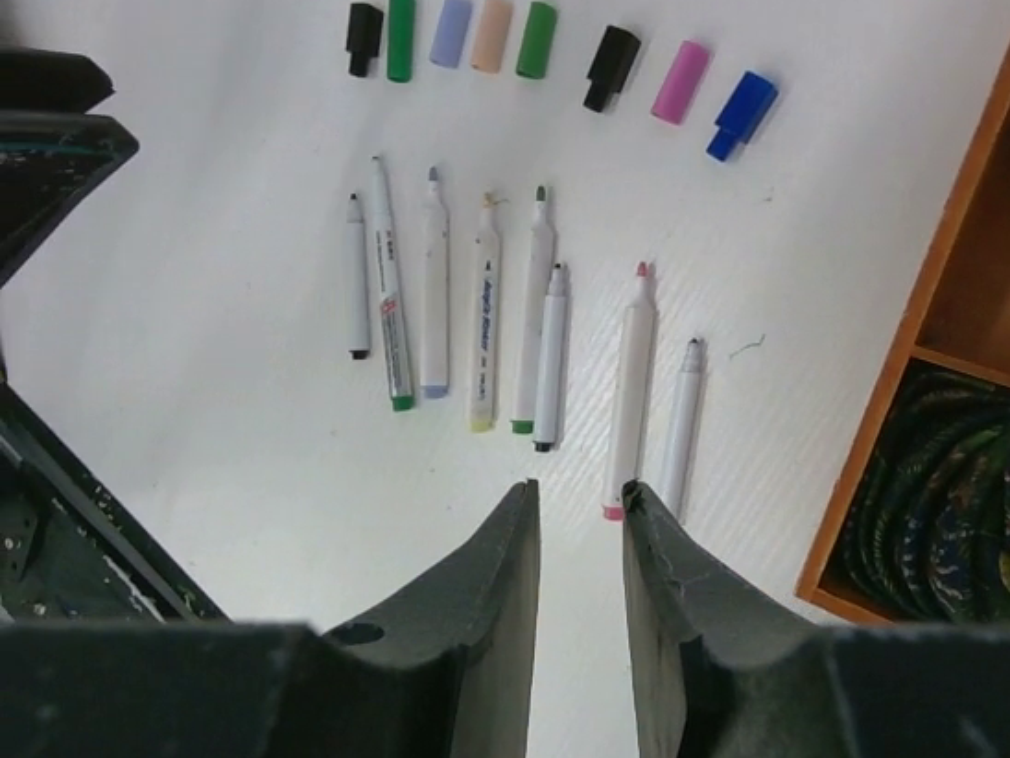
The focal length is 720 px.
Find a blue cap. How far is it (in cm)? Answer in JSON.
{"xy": [756, 93], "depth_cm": 27.4}
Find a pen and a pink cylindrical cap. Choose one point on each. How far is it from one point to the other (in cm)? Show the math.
Pen: pixel (382, 213), depth ≈ 36.4 cm
Pink cylindrical cap: pixel (690, 65), depth ≈ 28.8 cm
Offset in the image plane ≈ 15.1 cm
Depth offset = 36.4 − 28.8 = 7.6 cm
Total distance = √(offset in the image plane² + depth offset²) = √(15.1² + 7.6²) = 16.9 cm
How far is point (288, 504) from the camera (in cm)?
41.4
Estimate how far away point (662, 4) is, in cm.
29.8
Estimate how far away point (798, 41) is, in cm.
27.5
